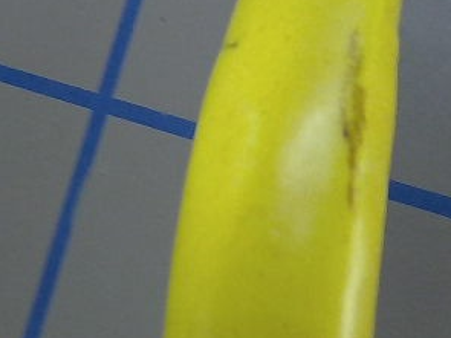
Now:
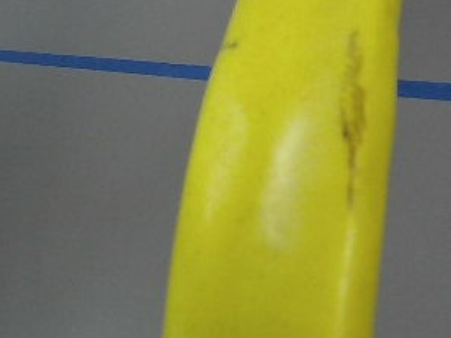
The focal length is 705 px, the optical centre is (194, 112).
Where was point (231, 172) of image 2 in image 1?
moved
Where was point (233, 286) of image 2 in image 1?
moved
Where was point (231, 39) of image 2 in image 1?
moved
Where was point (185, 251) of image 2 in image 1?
moved
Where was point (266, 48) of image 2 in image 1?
moved
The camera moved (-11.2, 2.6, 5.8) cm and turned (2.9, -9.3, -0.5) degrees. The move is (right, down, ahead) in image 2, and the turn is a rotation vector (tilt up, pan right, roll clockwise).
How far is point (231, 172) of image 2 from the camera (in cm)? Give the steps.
Match in image 1: it moved, so can't triangulate
Depth ≈ 12.6 cm
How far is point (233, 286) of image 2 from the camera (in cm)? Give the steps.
Match in image 1: it moved, so can't triangulate
Depth ≈ 12.0 cm
